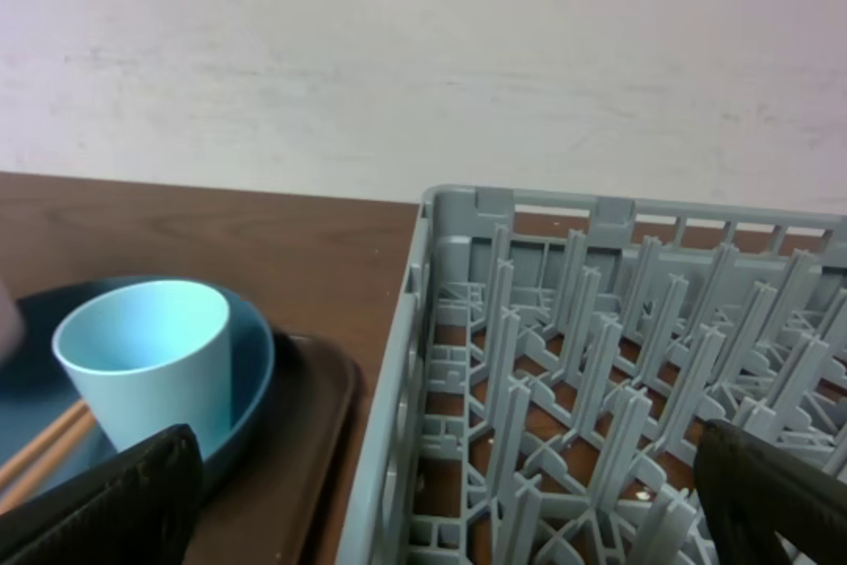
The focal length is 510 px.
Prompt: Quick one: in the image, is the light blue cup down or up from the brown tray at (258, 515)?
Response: up

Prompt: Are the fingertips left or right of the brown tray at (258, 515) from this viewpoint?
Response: right

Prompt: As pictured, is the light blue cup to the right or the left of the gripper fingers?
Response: left

